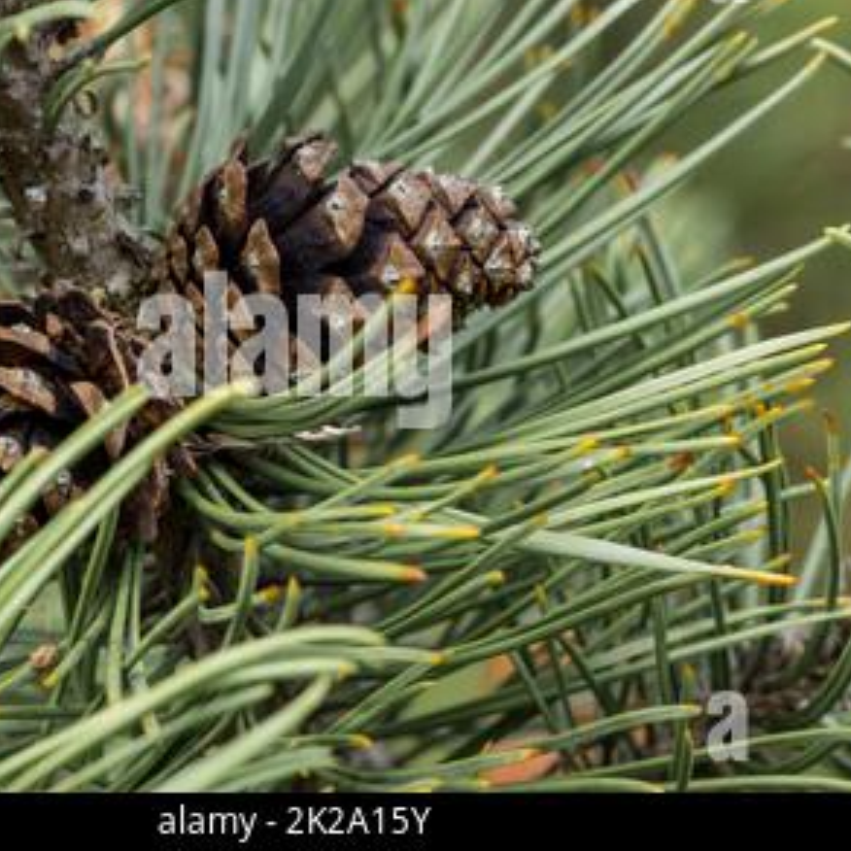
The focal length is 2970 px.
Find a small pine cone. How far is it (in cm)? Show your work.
Location: (348, 231)
Edge pixels: (176, 220), (537, 243)
Size in pixels = sqrt((537 - 176)^2 + (243 - 220)^2) = 362 px
Actual size ≈ 4.6 cm
Distance from the camera = focal length * actual size / size in pixels = 2970 * 4.6 / 362 = 37.7 cm
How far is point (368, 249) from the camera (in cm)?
37.6
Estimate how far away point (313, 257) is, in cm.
37.6
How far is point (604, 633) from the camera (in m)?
0.407
